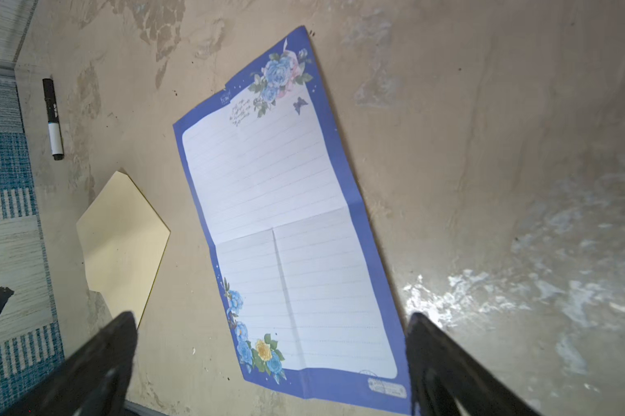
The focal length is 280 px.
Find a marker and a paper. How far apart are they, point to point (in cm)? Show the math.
Marker: pixel (54, 131), depth ≈ 51.7 cm
Paper: pixel (310, 311), depth ≈ 21.8 cm
Offset across the image ≈ 47.4 cm
Depth offset = 51.7 − 21.8 = 29.9 cm
Distance = √(offset across the image² + depth offset²) = √(47.4² + 29.9²) = 56.0 cm
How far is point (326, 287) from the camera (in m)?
0.208
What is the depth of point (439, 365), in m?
0.078
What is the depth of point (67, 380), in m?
0.066
